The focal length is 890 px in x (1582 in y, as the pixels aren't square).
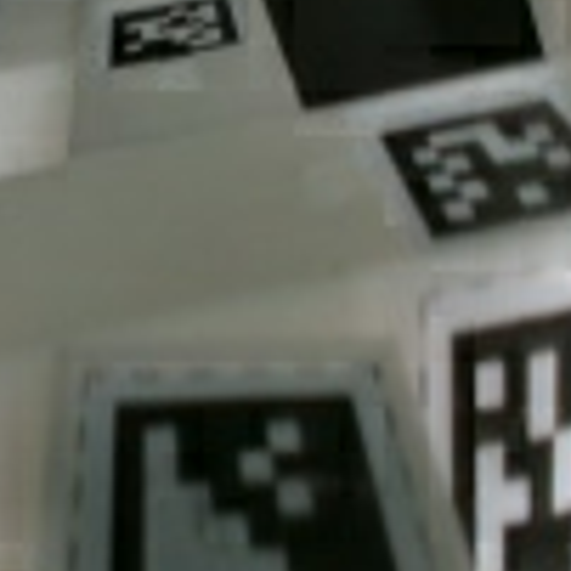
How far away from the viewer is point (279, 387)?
7.9cm

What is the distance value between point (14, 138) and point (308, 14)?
0.223 feet

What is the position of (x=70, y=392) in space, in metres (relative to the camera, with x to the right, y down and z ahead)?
(-0.019, 0.005, 0.077)

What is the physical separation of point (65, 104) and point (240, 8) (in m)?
0.029

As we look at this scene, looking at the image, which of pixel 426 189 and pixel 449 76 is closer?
pixel 426 189

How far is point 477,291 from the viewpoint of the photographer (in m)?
0.089

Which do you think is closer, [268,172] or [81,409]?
[81,409]

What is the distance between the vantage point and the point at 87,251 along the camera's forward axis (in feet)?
0.299

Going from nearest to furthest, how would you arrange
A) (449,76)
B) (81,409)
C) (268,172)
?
1. (81,409)
2. (268,172)
3. (449,76)

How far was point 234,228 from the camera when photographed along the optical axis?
0.300 feet

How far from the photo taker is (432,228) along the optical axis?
3.52 inches

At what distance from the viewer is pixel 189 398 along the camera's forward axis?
77 mm

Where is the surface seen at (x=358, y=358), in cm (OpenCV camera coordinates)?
(0.6, 0.4, 8.1)

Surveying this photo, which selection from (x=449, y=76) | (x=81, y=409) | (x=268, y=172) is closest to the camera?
(x=81, y=409)

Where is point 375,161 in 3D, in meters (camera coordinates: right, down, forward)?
(0.010, -0.007, 0.096)

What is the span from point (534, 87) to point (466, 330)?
0.082 feet

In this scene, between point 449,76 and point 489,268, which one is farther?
point 449,76

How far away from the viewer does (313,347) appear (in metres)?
0.083

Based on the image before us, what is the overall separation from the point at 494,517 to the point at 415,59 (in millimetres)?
99

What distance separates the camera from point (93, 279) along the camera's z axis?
87 millimetres

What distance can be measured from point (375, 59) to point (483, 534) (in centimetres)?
9.8

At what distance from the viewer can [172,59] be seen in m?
0.130
